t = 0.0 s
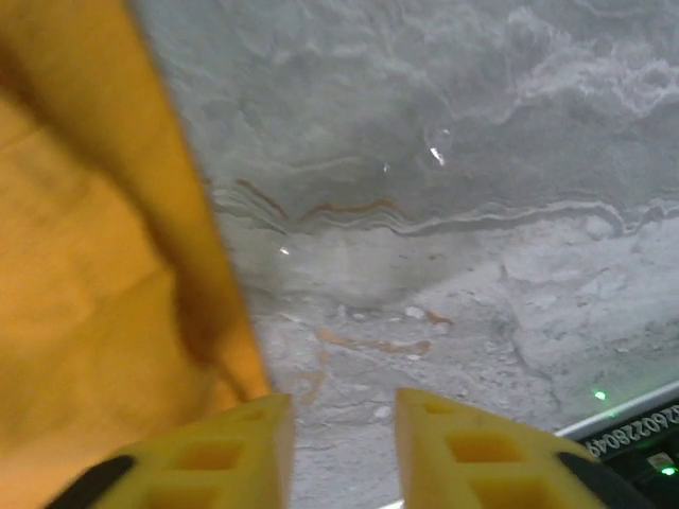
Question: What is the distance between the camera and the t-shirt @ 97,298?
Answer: 9.1 cm

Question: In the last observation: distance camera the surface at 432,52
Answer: 8.2 cm

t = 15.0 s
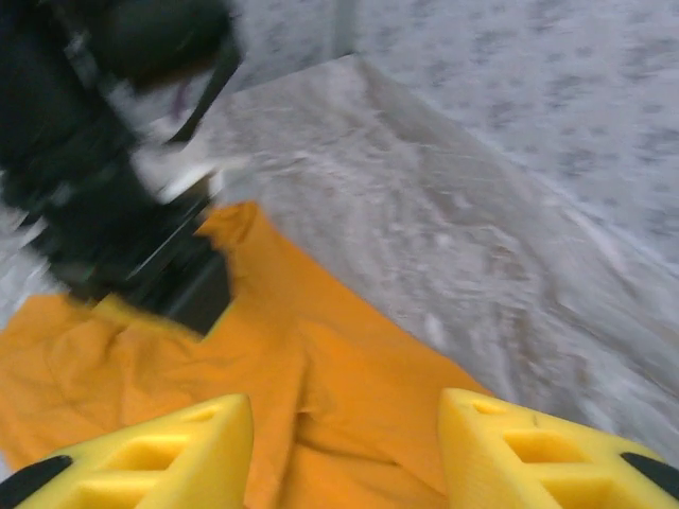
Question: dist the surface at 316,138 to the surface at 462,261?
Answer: 24.8 cm

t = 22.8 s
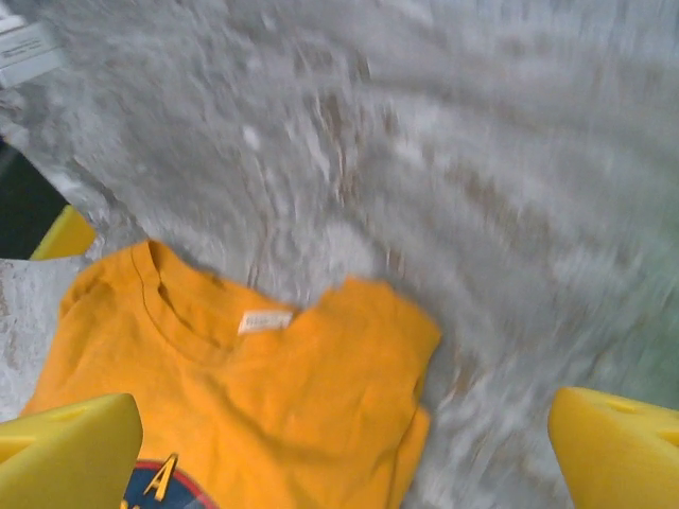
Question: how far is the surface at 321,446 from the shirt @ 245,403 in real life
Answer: 5.3 cm

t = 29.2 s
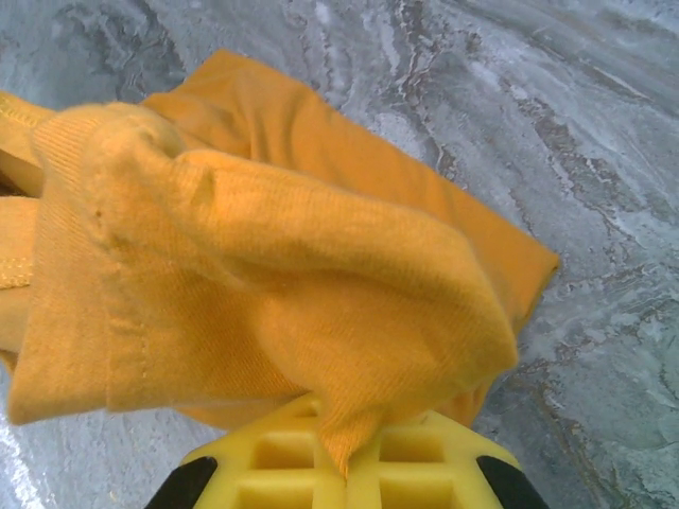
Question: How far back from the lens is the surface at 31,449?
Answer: 18.9 cm

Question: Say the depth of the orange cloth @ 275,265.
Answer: 5.9 cm

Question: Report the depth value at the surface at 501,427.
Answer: 20.6 cm

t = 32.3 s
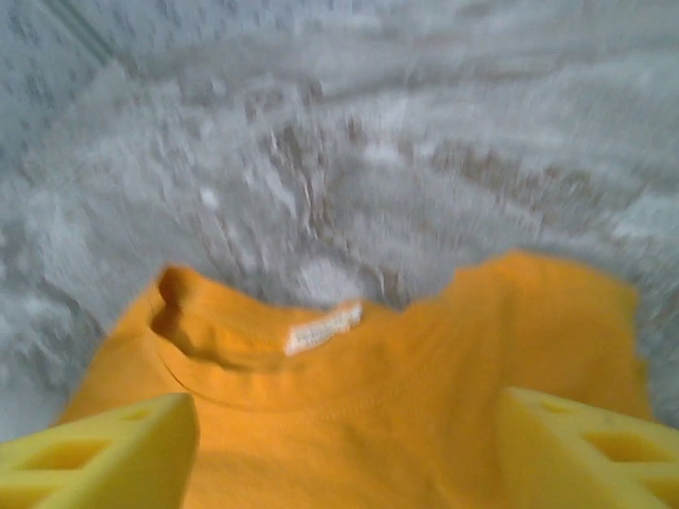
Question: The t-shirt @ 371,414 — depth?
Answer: 17.1 cm

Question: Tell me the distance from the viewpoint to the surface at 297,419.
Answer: 17.7 cm

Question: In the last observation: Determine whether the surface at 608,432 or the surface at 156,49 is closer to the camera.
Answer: the surface at 608,432

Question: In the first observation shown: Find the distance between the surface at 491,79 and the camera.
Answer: 8.6 cm

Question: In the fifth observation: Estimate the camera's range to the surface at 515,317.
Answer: 16.2 cm

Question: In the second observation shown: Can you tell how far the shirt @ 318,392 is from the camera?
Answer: 32.8 cm

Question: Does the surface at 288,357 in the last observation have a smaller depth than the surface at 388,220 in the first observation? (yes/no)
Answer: no

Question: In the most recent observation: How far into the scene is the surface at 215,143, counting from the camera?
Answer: 40.1 cm

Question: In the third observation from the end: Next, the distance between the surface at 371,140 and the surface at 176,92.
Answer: 23.4 cm

